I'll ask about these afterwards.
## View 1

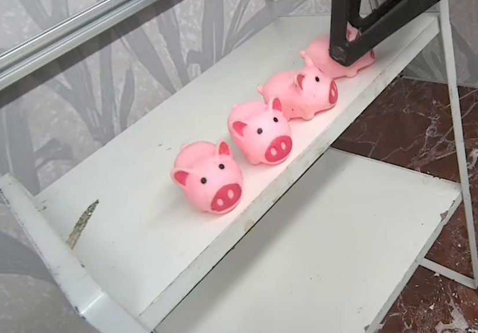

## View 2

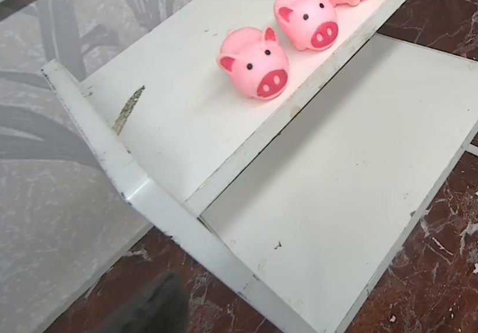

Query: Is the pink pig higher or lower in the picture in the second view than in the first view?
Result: higher
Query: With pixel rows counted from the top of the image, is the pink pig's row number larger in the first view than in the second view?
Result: yes
